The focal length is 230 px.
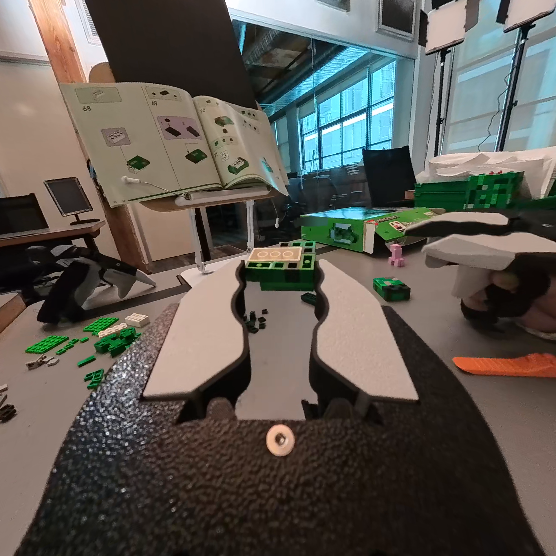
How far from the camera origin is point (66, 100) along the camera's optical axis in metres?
0.331

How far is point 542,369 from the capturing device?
0.182 metres

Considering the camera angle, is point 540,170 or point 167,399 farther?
point 540,170

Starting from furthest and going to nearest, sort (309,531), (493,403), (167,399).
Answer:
(493,403) > (167,399) > (309,531)

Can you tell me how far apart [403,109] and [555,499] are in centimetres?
494.5

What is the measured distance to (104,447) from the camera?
0.051 m

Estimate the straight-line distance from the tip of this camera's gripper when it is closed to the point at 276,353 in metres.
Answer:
0.137

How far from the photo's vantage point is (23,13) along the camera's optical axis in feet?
7.667

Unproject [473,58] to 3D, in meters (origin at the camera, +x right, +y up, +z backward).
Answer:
(2.660, 2.992, -3.181)

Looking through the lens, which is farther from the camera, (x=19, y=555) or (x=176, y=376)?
(x=176, y=376)

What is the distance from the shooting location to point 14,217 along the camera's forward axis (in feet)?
6.204

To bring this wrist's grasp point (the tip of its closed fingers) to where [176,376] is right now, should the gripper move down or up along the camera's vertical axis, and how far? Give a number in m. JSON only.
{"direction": "down", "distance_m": 0.037}

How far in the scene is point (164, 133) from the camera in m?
0.383

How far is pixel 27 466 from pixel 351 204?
406.8 cm

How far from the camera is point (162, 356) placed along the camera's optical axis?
71 mm

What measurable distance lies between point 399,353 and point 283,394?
14.8 cm

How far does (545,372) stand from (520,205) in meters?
0.504

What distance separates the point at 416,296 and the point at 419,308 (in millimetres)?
35

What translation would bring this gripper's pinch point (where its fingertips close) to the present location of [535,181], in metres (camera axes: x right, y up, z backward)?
(0.556, 0.200, -0.360)

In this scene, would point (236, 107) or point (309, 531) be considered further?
point (236, 107)

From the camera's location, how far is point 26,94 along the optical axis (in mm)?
2495

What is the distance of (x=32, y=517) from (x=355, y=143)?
585.8 centimetres

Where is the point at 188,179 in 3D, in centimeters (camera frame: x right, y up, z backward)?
(-15.4, 16.8, -39.8)

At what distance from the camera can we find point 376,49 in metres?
3.049

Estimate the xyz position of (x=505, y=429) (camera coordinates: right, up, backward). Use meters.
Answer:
(0.148, -0.099, -0.152)

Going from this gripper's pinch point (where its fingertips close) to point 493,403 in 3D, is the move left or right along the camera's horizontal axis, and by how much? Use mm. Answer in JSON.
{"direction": "right", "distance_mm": 155}

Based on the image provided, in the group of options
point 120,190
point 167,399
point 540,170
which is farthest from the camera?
point 540,170
